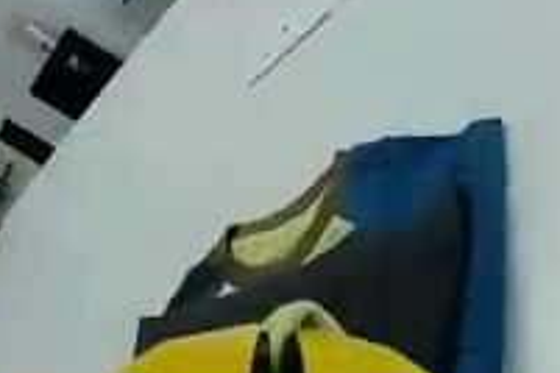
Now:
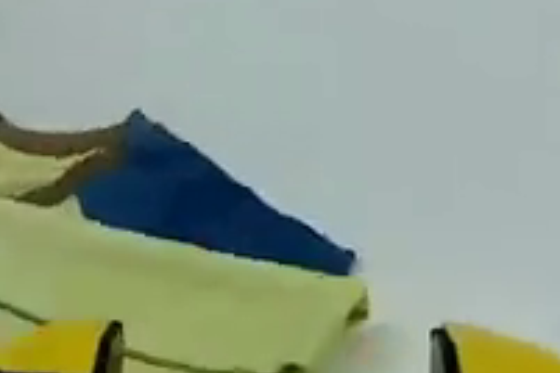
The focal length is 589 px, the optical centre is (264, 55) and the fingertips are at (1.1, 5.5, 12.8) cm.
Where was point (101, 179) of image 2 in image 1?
[347, 196]
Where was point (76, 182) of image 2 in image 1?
[329, 211]
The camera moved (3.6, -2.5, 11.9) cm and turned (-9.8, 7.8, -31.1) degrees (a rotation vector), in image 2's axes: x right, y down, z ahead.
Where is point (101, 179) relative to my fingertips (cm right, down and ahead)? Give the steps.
Same point in image 1: (347, 196)
Lens distortion: small
Corrected for the turn = (347, 196) rotated by (9.8, -7.8, 31.1) degrees = (213, 98)
Parallax in x = 213 - 101 = 112 px
Pixels from centre = 213 - 264 = -51 px
Depth = (focal length * move right - pixels from centre * move ahead) / parallax = (589 * 3.6 - (-51) * 11.9) / 112 = (2120.4 - (-606.9)) / 112 = 2727.3 / 112 = 24.4 cm
Right of the camera ~ -7.0 cm
Down from the camera ~ 5.4 cm
From the fingertips = (right, down, depth) - fingertips = (-7.0, 5.4, 24.4) - (1.1, 5.5, 12.8) = (-8.1, -0.1, 11.6) cm
Between the fingers? no
